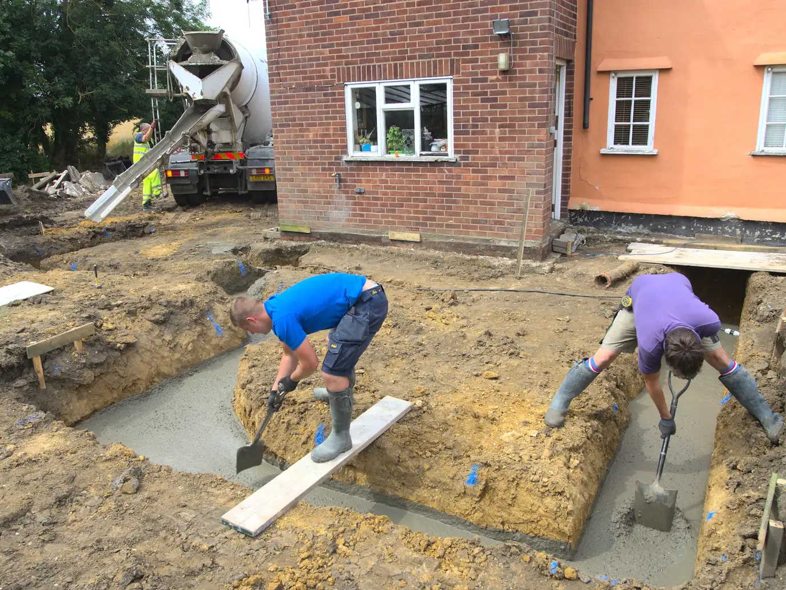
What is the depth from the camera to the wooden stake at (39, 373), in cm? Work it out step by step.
Edges: (36, 355), (43, 389)
True span across the view ≈ 32.6 cm
Span in the image = √((43 - 36)² + (389 - 355)²) = 35 px
Focal length ≈ 590 px
Depth = focal length · true span / span in the image = 590 · 32.6 / 35 = 549.5 cm
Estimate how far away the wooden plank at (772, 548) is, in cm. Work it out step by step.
Edges: (777, 520), (764, 577)
True span across the view ≈ 29.0 cm
Span in the image = √((777 - 764)² + (577 - 520)²) = 58 px
Depth = focal length · true span / span in the image = 590 · 29.0 / 58 = 295.0 cm
